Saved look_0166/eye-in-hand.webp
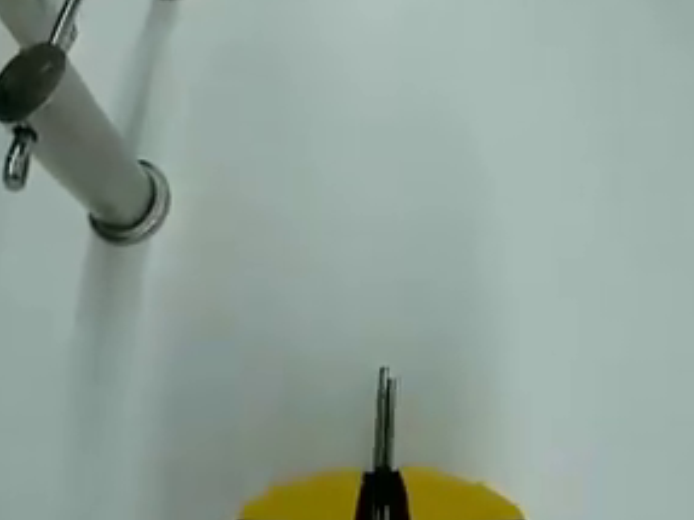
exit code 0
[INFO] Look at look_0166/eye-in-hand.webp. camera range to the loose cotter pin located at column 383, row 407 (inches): 5
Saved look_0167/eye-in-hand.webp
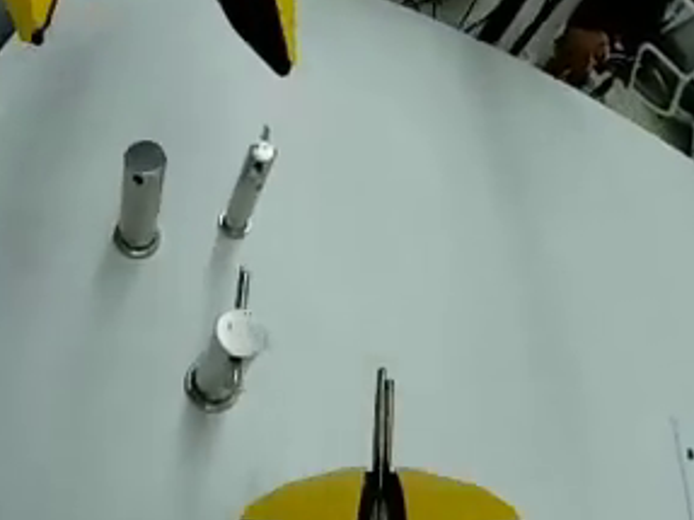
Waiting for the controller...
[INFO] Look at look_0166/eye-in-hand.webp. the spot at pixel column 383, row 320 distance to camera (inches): 5
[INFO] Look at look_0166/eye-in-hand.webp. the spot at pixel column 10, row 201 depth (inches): 6
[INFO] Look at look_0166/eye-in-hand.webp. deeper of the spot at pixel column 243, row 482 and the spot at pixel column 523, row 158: spot at pixel column 523, row 158
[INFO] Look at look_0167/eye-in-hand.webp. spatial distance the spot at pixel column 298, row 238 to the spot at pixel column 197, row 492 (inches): 6
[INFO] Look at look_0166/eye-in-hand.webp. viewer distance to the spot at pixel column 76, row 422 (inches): 5
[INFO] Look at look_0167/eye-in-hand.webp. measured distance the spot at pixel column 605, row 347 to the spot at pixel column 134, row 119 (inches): 15
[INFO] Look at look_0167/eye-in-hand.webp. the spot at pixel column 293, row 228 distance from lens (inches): 12
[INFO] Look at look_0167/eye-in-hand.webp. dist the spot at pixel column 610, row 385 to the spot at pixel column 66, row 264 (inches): 15
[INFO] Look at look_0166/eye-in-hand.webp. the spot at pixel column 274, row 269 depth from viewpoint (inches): 6
